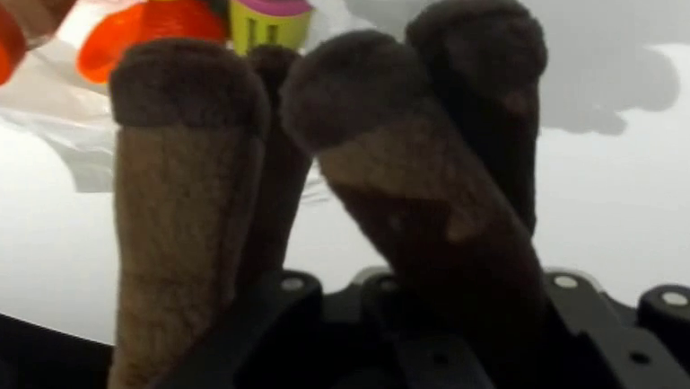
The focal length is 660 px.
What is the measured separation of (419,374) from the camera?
0.096 metres

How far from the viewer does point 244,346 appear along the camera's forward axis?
0.107m

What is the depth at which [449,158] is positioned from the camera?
11.1cm

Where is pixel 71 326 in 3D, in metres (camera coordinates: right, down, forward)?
(-0.305, 0.147, 0.744)

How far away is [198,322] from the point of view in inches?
4.69

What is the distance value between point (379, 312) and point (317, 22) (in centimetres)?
24.3

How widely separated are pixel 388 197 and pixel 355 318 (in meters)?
0.024

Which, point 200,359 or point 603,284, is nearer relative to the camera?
point 200,359

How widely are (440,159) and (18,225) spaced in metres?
0.560

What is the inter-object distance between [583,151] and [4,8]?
1.123 feet

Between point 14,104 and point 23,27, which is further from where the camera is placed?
point 14,104

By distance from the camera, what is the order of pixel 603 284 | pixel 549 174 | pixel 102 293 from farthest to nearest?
pixel 102 293, pixel 603 284, pixel 549 174

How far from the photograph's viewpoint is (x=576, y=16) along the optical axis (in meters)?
0.349

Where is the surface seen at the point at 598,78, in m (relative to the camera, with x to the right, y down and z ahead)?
(0.148, -0.068, 0.382)

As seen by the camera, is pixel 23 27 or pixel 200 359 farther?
pixel 23 27

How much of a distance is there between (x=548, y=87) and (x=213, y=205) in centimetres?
31.8

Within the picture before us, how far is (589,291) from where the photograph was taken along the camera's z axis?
12.7cm

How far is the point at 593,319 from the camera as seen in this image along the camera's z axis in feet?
0.379

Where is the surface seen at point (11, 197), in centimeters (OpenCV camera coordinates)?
(-27.5, 0.2, 54.6)

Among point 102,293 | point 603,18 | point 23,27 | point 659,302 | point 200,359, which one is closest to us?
point 200,359

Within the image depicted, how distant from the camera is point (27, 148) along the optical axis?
19.41 inches

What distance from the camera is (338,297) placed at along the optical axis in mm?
123

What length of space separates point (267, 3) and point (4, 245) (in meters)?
0.437
